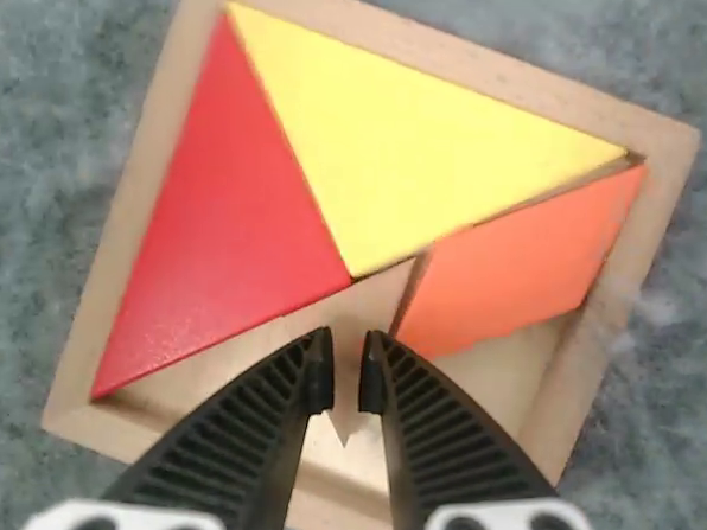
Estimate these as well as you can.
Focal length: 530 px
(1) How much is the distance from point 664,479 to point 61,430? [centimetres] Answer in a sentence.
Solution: In the real scene, point 664,479 and point 61,430 are separated by 15.0 centimetres, point to point.
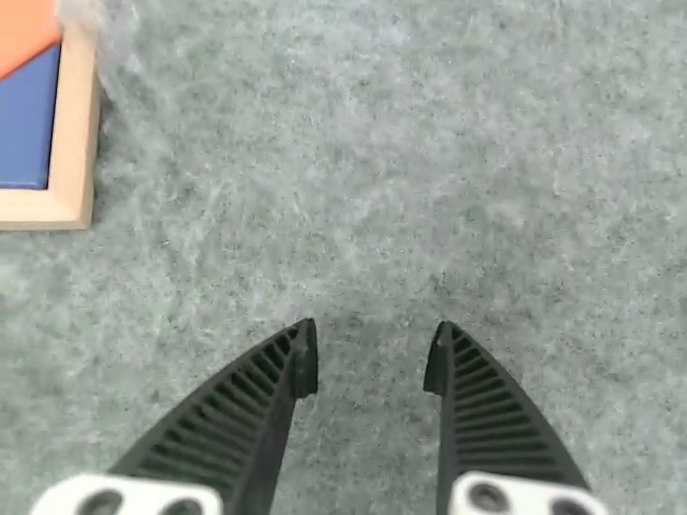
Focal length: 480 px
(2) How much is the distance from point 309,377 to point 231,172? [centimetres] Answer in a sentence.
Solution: In the real scene, point 309,377 and point 231,172 are separated by 7.9 centimetres, point to point.
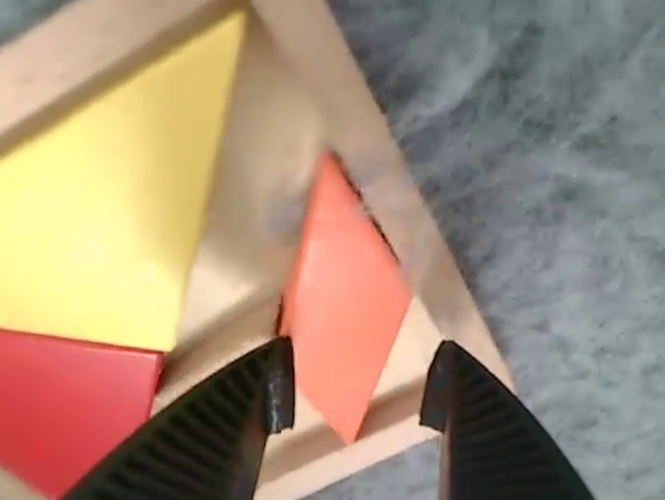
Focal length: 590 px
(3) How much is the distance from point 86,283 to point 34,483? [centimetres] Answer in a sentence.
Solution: In the real scene, point 86,283 and point 34,483 are separated by 5.5 centimetres, point to point.
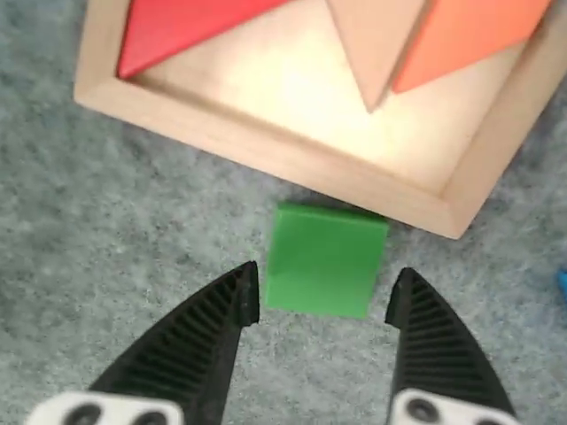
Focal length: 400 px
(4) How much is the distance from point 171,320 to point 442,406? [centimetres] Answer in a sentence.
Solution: In the real scene, point 171,320 and point 442,406 are separated by 6.2 centimetres, point to point.
